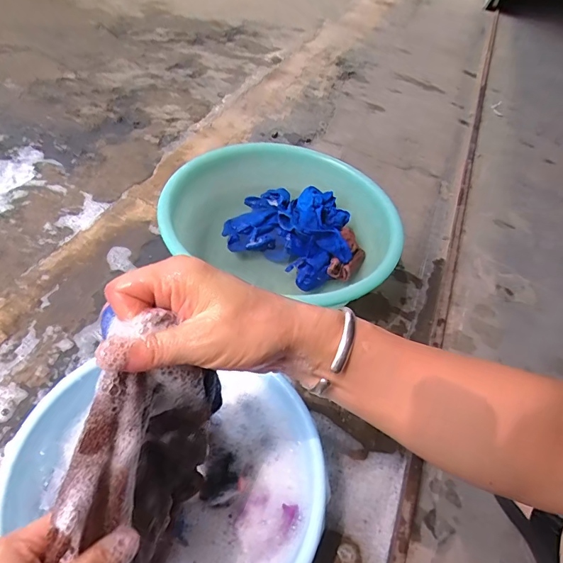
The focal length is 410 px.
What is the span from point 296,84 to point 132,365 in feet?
3.64

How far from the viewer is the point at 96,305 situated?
60.8cm

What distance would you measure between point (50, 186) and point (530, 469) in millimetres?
823

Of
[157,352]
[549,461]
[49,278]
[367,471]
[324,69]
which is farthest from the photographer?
[324,69]

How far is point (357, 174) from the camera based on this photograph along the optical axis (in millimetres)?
691

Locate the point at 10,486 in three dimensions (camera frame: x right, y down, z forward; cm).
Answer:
(-23.1, 17.4, 34.7)

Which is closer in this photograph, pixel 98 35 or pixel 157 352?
pixel 157 352

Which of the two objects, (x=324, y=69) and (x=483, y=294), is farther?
(x=324, y=69)

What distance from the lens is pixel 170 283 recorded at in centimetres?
23.1

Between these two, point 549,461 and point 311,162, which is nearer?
point 549,461

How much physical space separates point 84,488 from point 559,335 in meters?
0.77

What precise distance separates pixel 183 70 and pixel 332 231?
80.5 centimetres

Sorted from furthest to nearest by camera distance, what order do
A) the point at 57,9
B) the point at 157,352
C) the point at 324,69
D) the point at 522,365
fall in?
the point at 57,9 > the point at 324,69 > the point at 522,365 > the point at 157,352

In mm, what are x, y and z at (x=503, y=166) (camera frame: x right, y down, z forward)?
(561, -289, 1030)

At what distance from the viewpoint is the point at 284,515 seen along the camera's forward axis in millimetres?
378

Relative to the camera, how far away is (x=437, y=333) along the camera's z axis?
25.48 inches

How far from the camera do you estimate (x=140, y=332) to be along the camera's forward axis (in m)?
0.22

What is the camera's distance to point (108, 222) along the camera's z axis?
70.6 centimetres

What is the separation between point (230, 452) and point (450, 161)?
2.883 feet

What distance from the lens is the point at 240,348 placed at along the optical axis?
0.23 m

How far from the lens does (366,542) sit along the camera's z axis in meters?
0.46

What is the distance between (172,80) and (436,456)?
44.25 inches

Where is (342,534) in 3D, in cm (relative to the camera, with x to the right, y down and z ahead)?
(6.8, 28.2, 45.5)
